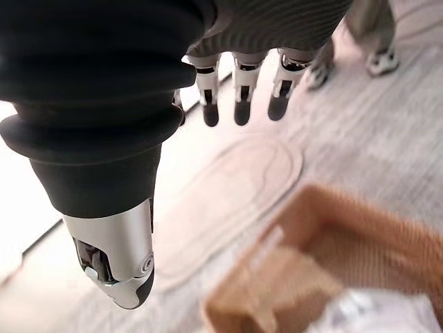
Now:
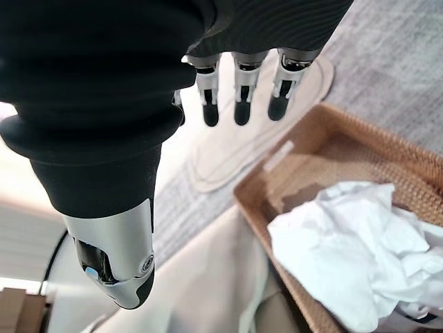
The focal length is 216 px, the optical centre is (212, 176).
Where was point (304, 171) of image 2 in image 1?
[298, 269]
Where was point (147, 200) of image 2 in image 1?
on the gripper
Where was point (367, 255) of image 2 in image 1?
out of view
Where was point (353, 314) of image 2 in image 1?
out of view
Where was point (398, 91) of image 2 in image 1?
[372, 179]
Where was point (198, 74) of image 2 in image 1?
on the gripper
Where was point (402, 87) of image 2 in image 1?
[375, 175]
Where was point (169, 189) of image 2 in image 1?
hidden
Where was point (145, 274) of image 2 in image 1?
on the gripper
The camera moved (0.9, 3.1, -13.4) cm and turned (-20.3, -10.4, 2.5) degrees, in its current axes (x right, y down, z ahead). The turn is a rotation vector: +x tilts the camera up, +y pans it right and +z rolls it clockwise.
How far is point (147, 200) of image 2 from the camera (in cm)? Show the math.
Same point in image 1: it moves with the camera, so can't triangulate
Estimated depth ≈ 6.9 cm
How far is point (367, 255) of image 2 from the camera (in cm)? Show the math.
Same point in image 1: out of view, so can't triangulate
Estimated depth ≈ 32.2 cm
